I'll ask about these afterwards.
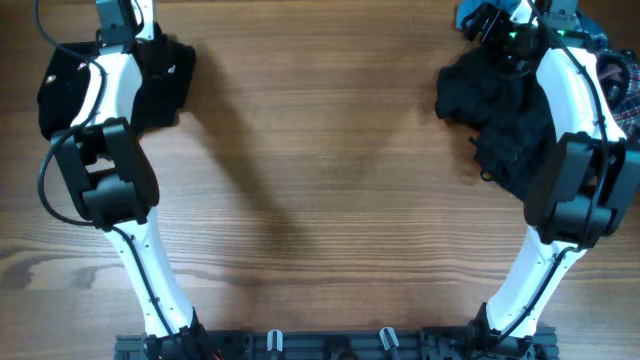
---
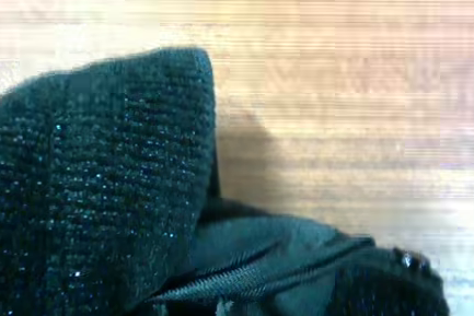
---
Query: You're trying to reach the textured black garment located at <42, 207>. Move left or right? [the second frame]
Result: left
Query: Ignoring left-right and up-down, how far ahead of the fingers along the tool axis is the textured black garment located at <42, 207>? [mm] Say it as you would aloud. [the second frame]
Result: six millimetres
